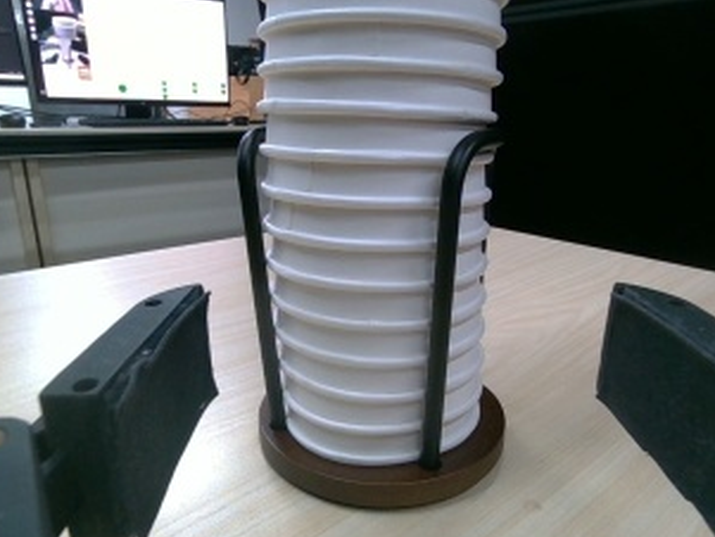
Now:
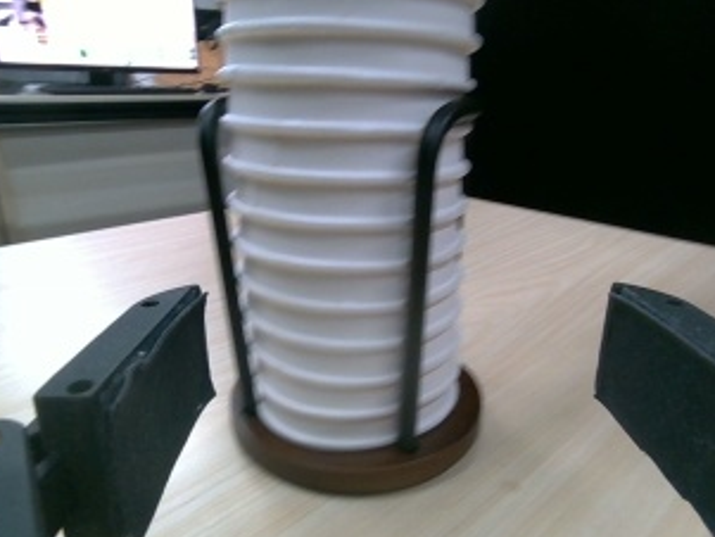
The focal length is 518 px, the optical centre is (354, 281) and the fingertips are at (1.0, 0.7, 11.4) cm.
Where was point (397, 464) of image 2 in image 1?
[421, 480]
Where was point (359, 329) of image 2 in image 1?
[385, 346]
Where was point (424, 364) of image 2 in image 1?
[447, 382]
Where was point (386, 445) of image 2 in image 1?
[409, 461]
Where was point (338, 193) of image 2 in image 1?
[367, 217]
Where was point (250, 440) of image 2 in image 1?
[278, 454]
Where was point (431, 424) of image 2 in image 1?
[454, 442]
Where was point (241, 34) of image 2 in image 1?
[279, 70]
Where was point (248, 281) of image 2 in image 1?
[278, 300]
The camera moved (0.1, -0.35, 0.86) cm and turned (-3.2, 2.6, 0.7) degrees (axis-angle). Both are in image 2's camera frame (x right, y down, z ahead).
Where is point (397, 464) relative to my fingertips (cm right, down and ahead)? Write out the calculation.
Match in image 1: (421, 480)
Lens distortion: small
Corrected for the turn = (421, 480) rotated by (3.2, -2.6, -0.7) degrees = (398, 446)
Parallax in y = 446 − 464 = -18 px
Pixels from centre = 446 − 281 = 165 px
Depth = (focal length × move down − pixels from centre × move ahead) ÷ parallax = (518 × (-0.35) − 165 × 0.86) ÷ (-18) = (-181.3 − 141.9) ÷ (-18) = -323.2 ÷ (-18) = 18.0 cm
Right of the camera = (x − centre x) × depth ÷ focal length = (397 − 354) × 18.0 ÷ 518 = 1.5 cm
Down from the camera = (y − centre y) × depth ÷ focal length = (464 − 281) × 18.0 ÷ 518 = 6.4 cm
From the fingertips = (right, down, depth) − fingertips = (1.5, 6.4, 18.0) − (1.0, 0.7, 11.4) = (0.5, 5.7, 6.6) cm
Between the fingers? no
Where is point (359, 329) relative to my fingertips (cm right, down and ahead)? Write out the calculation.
Match in image 1: (385, 346)
Lens distortion: small
Corrected for the turn = (385, 346) rotated by (3.2, -2.6, -0.7) degrees = (362, 316)
Parallax in y = 316 − 329 = -13 px
Pixels from centre = 316 − 281 = 35 px
Depth = (focal length × move down − pixels from centre × move ahead) ÷ parallax = (518 × (-0.35) − 35 × 0.86) ÷ (-13) = (-181.3 − 30.1) ÷ (-13) = -211.4 ÷ (-13) = 16.3 cm
Right of the camera = (x − centre x) × depth ÷ focal length = (359 − 354) × 16.3 ÷ 518 = 0.2 cm
Down from the camera = (y − centre y) × depth ÷ focal length = (329 − 281) × 16.3 ÷ 518 = 1.5 cm
From the fingertips = (right, down, depth) − fingertips = (0.2, 1.5, 16.3) − (1.0, 0.7, 11.4) = (-0.8, 0.8, 4.9) cm
Between the fingers? no
